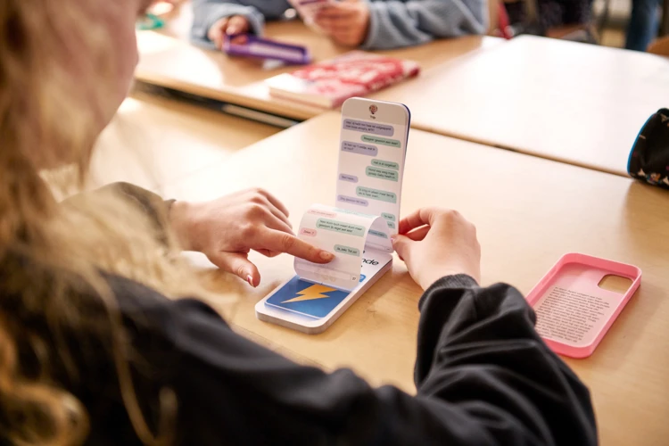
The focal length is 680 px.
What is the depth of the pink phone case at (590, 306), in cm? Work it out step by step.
Edge pixels: (620, 262), (556, 353)
Physical size parallel to the image plane ≈ 13.8 cm
Size in the image = √((620 - 556)² + (353 - 262)²) = 111 px
Depth = focal length · physical size / size in the image = 680 · 13.8 / 111 = 84.5 cm
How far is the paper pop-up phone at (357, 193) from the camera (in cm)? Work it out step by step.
Edge pixels: (401, 103), (303, 332)
Physical size parallel to the image plane ≈ 33.4 cm
Size in the image = √((401 - 303)² + (332 - 103)²) = 249 px
Depth = focal length · physical size / size in the image = 680 · 33.4 / 249 = 91.2 cm
